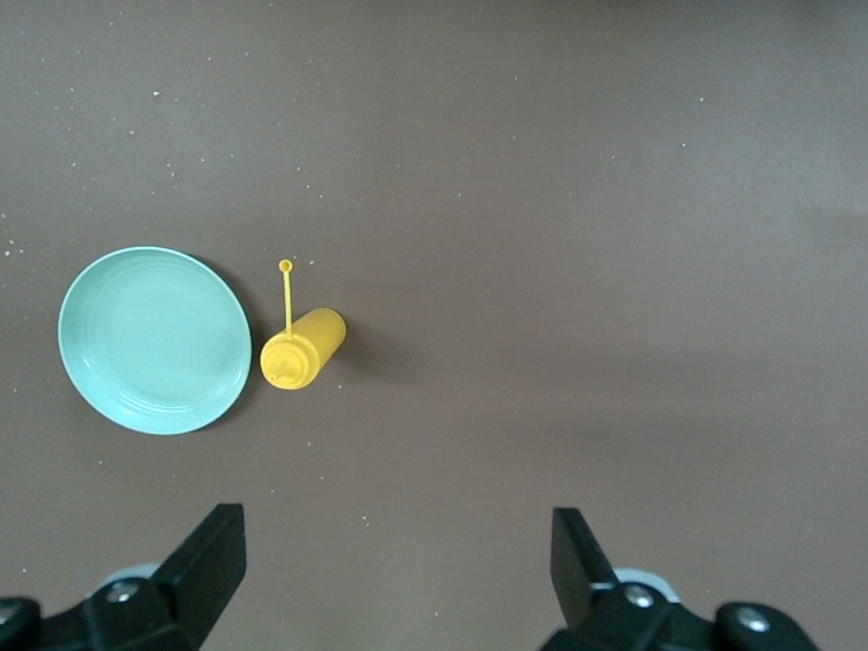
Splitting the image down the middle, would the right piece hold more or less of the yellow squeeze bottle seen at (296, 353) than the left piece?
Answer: less
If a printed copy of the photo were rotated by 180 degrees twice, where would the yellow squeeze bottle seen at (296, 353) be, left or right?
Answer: left
